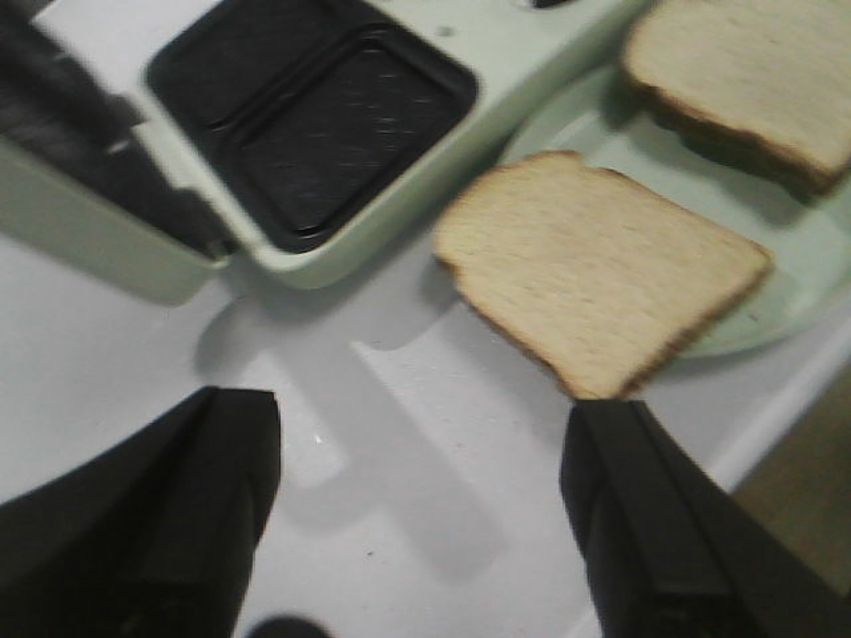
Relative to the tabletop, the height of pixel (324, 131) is 2.3 inches.
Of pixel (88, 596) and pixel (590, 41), pixel (88, 596) is higher.
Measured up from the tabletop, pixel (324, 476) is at 0.0 inches.
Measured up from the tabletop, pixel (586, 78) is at 0.9 inches.
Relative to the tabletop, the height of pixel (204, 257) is 4.0 inches.
